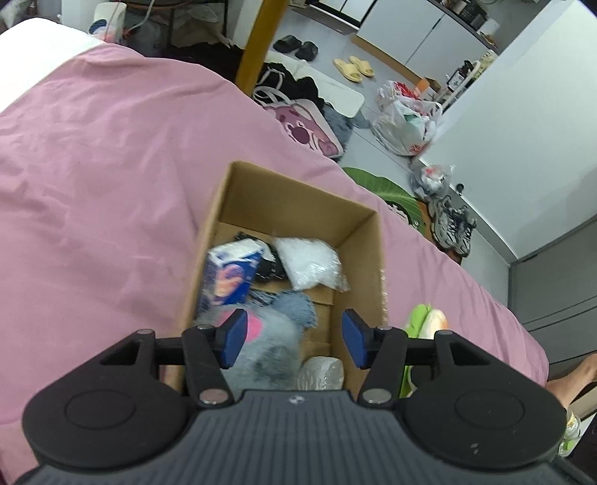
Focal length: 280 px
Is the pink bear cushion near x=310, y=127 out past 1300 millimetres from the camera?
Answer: no
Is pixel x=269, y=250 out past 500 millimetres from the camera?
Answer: no
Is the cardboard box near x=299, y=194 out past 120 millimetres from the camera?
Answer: yes
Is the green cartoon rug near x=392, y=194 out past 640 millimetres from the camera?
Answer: yes
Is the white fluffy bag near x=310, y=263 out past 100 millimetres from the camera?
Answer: yes
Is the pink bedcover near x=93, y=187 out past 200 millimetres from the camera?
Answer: yes
